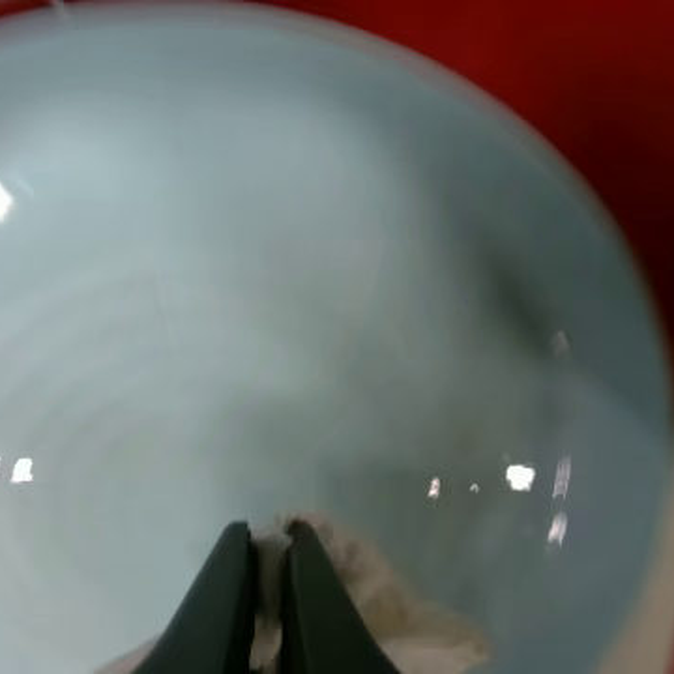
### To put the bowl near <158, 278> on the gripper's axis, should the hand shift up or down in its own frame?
up

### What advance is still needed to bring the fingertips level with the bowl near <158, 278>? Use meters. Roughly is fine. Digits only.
0.03

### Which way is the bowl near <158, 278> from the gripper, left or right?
left

